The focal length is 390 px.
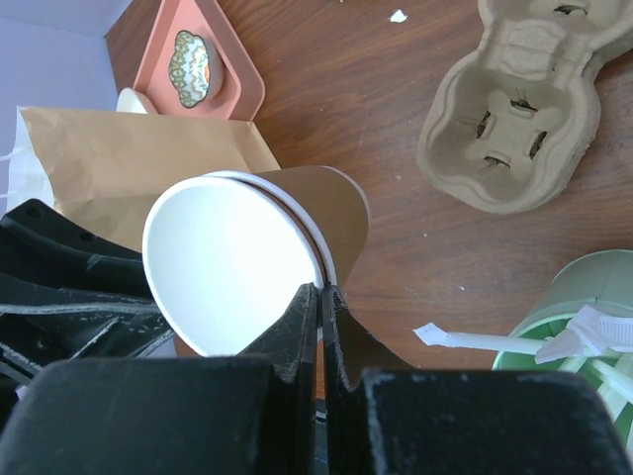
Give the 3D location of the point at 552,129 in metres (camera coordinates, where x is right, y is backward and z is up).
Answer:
(0.166, -0.280, 0.083)

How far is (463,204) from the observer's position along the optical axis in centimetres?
37.3

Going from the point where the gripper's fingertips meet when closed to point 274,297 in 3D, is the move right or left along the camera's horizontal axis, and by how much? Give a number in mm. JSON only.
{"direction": "left", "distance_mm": 22}

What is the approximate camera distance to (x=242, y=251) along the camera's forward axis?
0.18 meters

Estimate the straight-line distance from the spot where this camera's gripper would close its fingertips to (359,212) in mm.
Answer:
42

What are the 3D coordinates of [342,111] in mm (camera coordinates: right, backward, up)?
(21, -443, 151)

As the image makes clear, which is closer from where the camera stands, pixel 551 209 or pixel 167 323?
pixel 167 323

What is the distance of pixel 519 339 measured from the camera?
8.06 inches

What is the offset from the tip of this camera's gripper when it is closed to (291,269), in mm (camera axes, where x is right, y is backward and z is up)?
(-13, -26, 6)

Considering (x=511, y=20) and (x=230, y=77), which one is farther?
(x=230, y=77)

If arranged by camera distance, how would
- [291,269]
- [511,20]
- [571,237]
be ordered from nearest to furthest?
[291,269] → [511,20] → [571,237]

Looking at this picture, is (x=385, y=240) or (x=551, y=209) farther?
(x=385, y=240)

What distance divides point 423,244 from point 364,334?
0.33 meters

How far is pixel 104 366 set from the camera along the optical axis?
3.4 centimetres

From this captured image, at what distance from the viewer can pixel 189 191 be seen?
0.514 feet

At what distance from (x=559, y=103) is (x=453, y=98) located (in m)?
0.07

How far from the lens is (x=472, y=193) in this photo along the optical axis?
11.35 inches

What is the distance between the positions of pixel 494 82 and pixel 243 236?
23.0 cm

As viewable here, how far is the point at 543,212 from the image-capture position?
0.33m

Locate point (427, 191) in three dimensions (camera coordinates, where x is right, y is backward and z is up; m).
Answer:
(0.105, -0.394, 0.053)

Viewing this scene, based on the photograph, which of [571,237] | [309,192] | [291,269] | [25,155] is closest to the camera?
[309,192]

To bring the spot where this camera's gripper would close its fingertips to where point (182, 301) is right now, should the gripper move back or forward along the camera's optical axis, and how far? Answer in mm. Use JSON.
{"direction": "forward", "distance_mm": 28}

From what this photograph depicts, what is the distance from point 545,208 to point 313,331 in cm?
29.9

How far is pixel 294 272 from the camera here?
175mm

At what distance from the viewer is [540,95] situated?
0.883ft

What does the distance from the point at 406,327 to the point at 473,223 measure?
143mm

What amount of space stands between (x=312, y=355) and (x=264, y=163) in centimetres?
45.2
